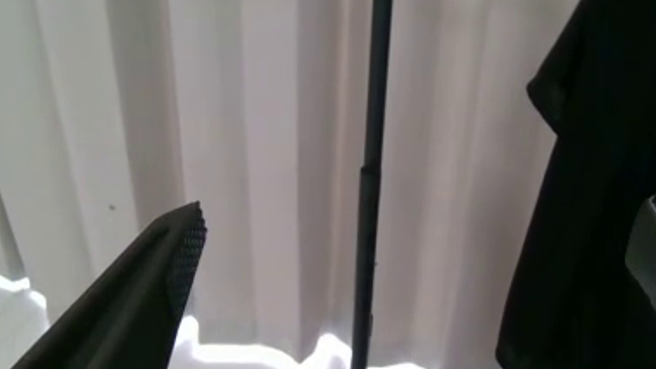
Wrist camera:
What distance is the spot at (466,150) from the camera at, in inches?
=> 44.0 inches
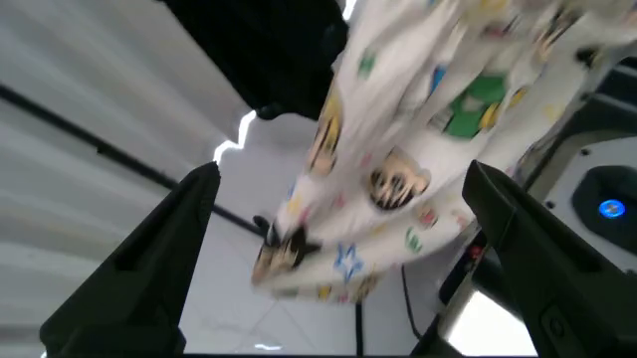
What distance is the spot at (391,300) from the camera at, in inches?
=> 39.0 inches
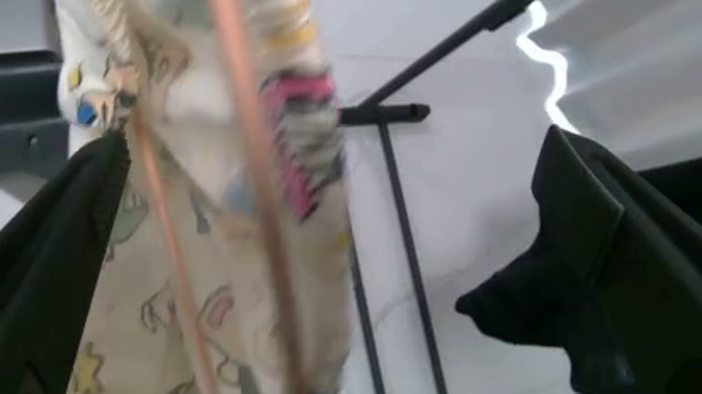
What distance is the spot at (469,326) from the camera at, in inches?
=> 50.4 inches
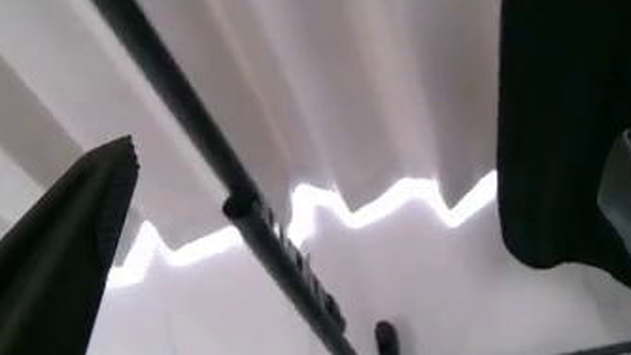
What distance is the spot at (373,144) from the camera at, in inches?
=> 47.5 inches
